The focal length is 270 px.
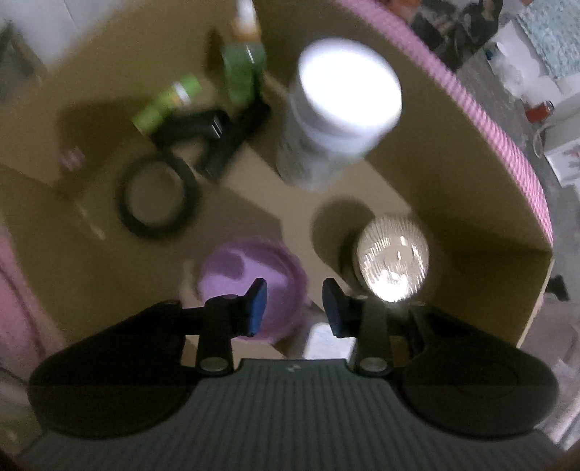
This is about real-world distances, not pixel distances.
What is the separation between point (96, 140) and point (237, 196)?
14.6 centimetres

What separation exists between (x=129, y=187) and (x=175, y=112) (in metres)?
0.088

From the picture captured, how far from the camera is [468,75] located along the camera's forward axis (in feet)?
3.189

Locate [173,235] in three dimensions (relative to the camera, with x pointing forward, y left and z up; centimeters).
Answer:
(23.5, 11.3, -1.2)

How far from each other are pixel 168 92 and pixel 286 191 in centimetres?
15.0

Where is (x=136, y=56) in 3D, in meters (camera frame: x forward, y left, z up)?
(0.151, 0.119, 0.125)

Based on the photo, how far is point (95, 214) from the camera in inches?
8.56

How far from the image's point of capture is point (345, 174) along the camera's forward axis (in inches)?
10.65

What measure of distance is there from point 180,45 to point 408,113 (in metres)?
0.194

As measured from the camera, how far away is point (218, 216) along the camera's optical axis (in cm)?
24.6

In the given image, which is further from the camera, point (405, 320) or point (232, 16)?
point (232, 16)

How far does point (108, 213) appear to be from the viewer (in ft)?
0.728

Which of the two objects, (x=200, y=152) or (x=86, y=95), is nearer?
(x=86, y=95)

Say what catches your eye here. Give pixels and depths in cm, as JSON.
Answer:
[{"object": "purple dish", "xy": [232, 276], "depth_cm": 23.2}, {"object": "gold-lidded jar", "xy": [393, 262], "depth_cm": 21.9}]

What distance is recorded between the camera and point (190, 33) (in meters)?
0.172

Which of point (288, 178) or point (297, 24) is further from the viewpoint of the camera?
point (288, 178)

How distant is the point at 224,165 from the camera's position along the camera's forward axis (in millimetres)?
237

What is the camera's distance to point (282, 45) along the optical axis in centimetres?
21.0
